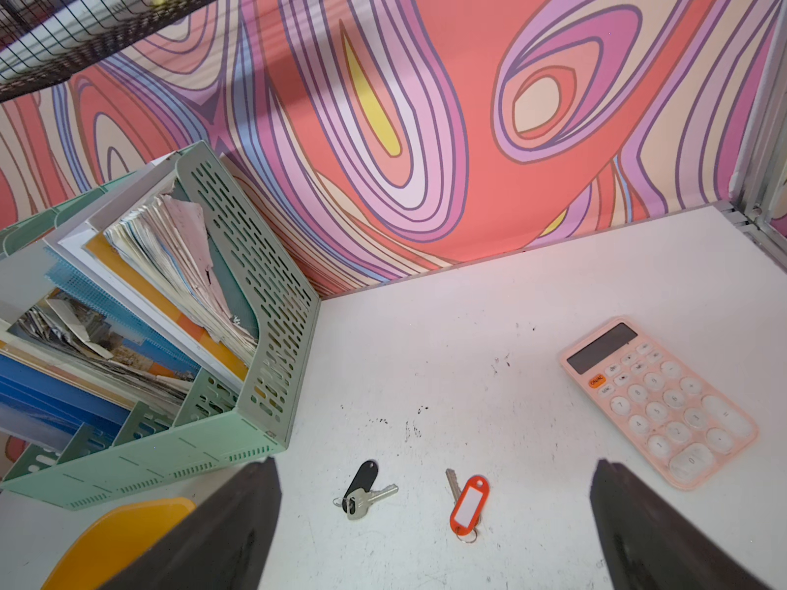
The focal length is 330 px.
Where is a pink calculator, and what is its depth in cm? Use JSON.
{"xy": [687, 427], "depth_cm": 28.1}
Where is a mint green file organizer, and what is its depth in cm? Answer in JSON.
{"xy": [228, 427], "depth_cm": 36.6}
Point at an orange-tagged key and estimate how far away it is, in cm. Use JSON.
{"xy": [464, 517], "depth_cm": 29.5}
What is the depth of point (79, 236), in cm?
29.8
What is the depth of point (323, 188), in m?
0.506
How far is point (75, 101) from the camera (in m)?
0.451
